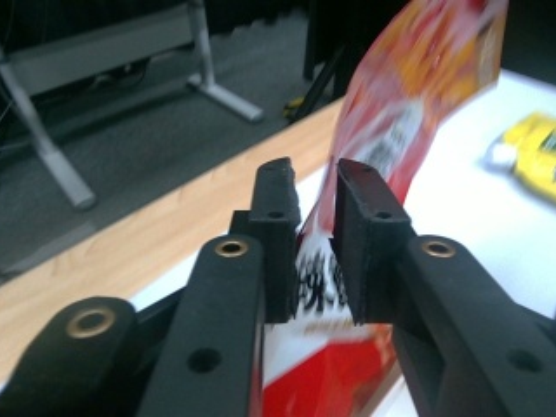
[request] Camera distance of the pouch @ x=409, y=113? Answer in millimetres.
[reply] 139 mm
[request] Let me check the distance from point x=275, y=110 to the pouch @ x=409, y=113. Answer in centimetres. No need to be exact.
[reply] 163 cm
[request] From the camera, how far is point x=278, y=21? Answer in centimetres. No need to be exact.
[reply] 258 cm
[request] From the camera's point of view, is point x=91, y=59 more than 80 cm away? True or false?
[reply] true
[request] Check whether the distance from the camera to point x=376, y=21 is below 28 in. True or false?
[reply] false
